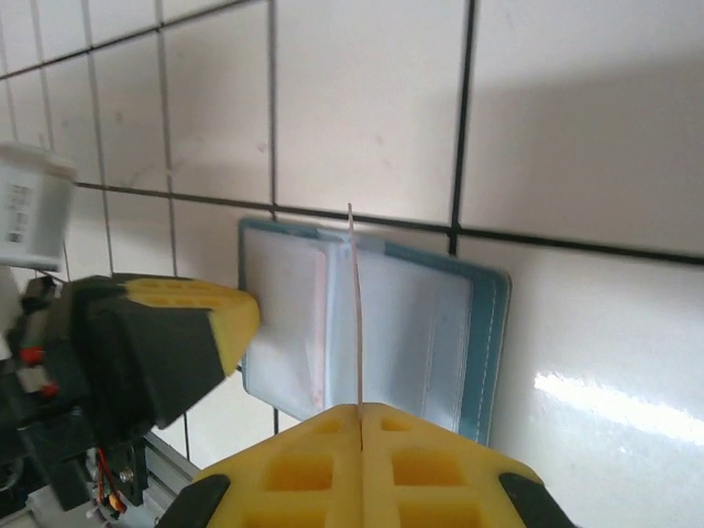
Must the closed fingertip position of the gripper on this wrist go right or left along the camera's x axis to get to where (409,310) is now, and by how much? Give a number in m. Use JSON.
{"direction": "right", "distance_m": 0.021}

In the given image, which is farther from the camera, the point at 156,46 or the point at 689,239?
the point at 156,46

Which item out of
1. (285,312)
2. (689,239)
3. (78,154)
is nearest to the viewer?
(689,239)

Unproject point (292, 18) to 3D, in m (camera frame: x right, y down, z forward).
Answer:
(-0.027, -0.113, 0.194)

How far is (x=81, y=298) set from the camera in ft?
0.63

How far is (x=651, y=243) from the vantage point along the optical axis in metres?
0.12

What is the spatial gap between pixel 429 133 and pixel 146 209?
0.737 feet

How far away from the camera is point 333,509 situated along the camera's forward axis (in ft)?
0.18

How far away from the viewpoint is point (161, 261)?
0.30 metres

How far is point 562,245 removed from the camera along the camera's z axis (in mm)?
140

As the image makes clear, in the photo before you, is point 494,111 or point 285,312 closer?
point 494,111

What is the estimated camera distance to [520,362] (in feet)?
0.51

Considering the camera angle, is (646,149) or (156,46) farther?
(156,46)

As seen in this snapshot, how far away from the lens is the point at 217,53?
23.0cm

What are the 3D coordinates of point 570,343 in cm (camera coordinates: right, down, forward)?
(7.2, 2.5, 14.3)

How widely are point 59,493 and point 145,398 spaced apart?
4.3cm

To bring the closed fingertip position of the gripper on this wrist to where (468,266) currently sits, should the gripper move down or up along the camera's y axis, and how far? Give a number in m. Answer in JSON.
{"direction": "up", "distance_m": 0.035}

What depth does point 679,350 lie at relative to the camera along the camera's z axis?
12.5 centimetres

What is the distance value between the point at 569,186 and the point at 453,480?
4.09 inches

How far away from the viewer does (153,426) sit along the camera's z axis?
0.632 ft

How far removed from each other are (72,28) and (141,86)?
0.11 m

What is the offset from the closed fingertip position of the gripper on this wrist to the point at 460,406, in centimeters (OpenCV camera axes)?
(3.9, 1.8, 7.2)

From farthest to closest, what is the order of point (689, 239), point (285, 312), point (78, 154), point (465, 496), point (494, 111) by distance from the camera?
point (78, 154) → point (285, 312) → point (494, 111) → point (689, 239) → point (465, 496)

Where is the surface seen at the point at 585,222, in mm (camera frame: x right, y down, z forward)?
(73, -14, 134)

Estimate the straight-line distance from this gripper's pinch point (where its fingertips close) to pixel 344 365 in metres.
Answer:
0.11

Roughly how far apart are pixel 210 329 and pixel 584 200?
0.509 feet

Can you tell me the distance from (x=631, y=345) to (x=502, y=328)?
39 millimetres
